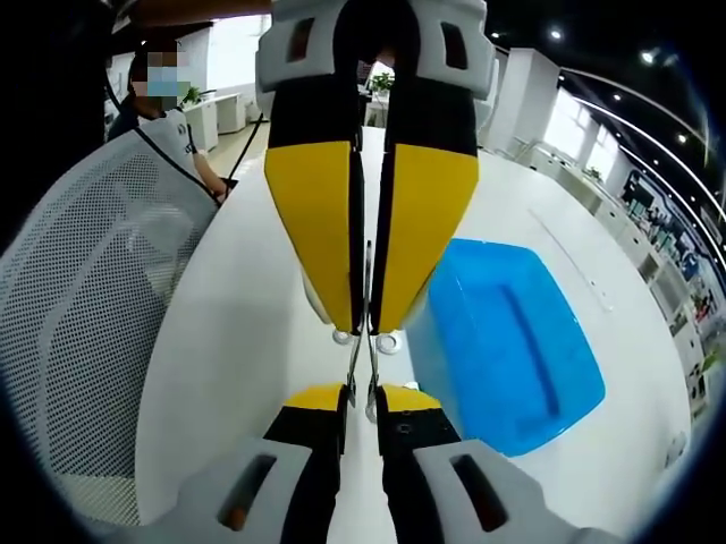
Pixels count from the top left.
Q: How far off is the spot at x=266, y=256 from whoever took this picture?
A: About 0.220 m
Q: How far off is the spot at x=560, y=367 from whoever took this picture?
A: About 0.148 m
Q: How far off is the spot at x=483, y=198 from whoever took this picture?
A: About 0.402 m
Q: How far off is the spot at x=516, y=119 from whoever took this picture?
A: About 2.695 m
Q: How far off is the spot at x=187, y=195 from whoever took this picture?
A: About 0.214 m
